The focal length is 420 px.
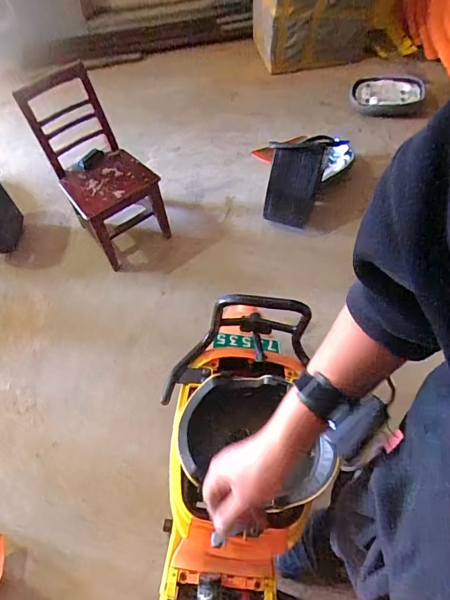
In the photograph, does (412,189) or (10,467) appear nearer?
(412,189)

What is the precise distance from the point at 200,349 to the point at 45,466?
0.83 m

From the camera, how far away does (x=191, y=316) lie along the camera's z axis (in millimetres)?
1634

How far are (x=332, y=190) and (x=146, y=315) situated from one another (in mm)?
1042

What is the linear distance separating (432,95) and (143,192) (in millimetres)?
1867

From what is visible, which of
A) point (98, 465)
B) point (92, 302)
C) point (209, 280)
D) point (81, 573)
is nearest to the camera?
point (81, 573)

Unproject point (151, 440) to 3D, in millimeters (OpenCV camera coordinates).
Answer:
(-241, 458, 1364)

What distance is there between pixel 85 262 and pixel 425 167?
161.8 cm

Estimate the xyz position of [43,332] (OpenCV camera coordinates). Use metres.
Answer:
(-0.663, 0.118, 1.528)

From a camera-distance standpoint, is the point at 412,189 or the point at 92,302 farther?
the point at 92,302

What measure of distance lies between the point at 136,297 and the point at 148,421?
1.587ft

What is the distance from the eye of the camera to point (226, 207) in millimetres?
1920

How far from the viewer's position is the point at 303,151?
176.1 centimetres

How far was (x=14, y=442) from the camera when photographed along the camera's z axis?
54.83 inches

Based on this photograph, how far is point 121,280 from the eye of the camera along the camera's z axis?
5.352ft

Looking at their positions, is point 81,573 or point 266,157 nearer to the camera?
point 81,573

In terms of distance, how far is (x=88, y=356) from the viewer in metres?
1.47

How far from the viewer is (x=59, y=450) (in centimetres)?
135.8

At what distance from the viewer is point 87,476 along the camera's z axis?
1323 mm

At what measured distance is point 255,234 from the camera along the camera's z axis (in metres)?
1.87

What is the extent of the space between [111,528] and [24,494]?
0.29 m

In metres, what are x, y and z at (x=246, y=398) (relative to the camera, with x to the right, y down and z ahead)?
(0.038, 0.176, 0.744)

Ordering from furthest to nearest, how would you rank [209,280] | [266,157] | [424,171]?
[266,157] → [209,280] → [424,171]
